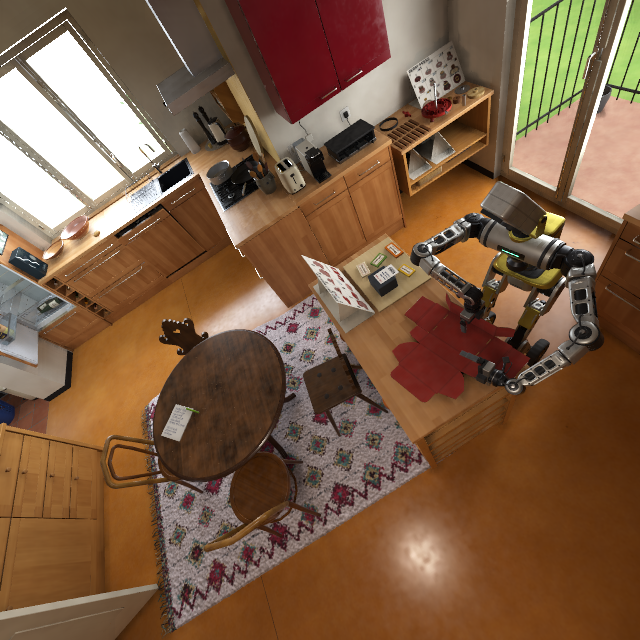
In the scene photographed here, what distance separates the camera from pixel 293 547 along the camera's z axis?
6.922 ft

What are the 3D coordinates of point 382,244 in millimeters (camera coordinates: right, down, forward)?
(377, -455, 1966)

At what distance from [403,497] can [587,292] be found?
5.102ft

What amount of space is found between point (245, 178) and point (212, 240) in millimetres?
1302

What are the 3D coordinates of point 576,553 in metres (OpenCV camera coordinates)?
(1.294, 1.178, 1.644)

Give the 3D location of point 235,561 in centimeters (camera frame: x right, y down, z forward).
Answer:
(-56.9, 162.6, 219.4)

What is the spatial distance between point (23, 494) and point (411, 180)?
379.3 cm

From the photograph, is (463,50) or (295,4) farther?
(463,50)

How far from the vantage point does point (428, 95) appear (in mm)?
2648

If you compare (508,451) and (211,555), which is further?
(211,555)

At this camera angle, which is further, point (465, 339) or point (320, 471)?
point (320, 471)

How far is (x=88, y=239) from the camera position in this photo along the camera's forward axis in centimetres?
350.1

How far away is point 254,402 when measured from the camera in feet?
6.24

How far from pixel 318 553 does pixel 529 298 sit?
195.0 centimetres

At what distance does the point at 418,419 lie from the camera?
1400mm

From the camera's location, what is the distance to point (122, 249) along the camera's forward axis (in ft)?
11.65

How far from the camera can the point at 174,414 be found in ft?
6.77

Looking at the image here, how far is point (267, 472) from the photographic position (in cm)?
196.4

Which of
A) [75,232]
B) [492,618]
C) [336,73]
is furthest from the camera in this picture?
[75,232]

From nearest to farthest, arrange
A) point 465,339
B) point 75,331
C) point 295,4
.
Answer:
1. point 465,339
2. point 295,4
3. point 75,331

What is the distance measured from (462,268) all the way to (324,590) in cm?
247.1

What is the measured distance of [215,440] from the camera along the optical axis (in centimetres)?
186.7

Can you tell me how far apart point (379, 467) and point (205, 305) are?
8.296 ft
